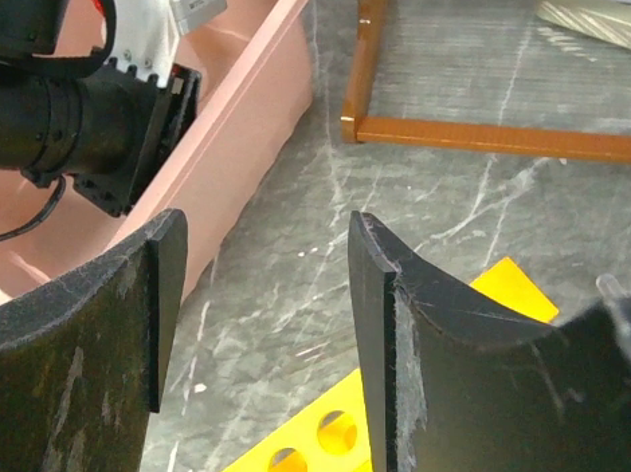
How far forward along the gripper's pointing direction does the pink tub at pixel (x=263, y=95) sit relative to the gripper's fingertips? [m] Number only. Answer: 0.211
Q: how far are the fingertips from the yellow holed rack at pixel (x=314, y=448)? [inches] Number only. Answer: 7.9
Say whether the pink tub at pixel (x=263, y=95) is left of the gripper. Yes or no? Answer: yes
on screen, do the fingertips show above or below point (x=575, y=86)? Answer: below
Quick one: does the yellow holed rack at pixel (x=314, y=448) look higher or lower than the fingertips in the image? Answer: lower
